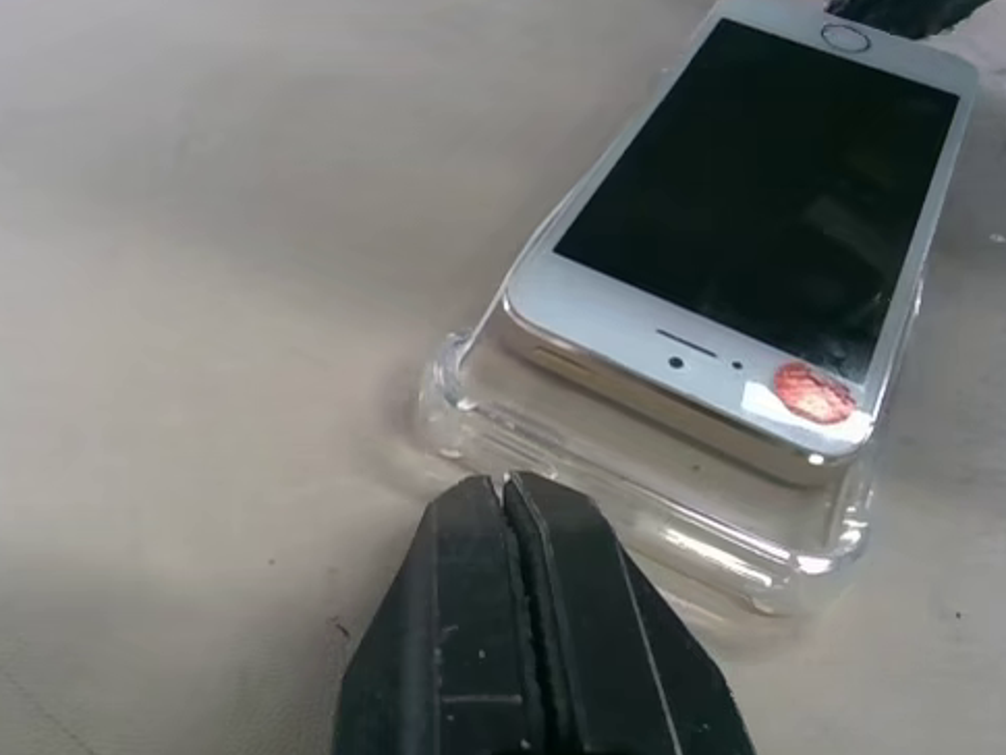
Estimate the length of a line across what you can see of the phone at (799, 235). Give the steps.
Actual span: about 5.3 cm
Endpoints: (612, 145), (917, 292)
Span in pixels = sqrt((917 - 612)^2 + (292 - 145)^2) = 339 px
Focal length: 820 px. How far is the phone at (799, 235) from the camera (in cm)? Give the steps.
Distance from the camera = focal length * actual span / span in pixels = 820 * 5.3 / 339 = 12.8 cm
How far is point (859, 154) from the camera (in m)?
0.142
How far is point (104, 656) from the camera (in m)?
0.090
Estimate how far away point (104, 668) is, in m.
0.089
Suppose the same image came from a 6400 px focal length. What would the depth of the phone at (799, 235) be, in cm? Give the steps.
Distance from the camera = focal length * actual span / span in pixels = 6400 * 5.3 / 339 = 100.1 cm
